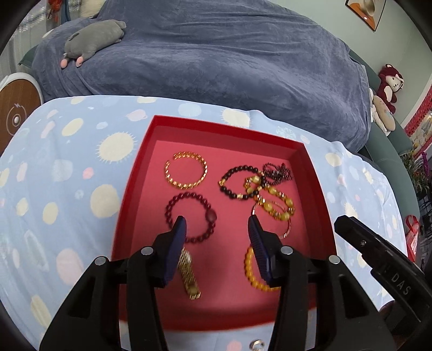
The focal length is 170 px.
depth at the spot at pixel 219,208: 206 millimeters
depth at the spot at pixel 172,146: 243 millimeters
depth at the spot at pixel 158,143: 241 millimeters
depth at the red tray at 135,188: 166 millimeters
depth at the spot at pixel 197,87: 642 millimeters
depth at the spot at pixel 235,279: 161 millimeters
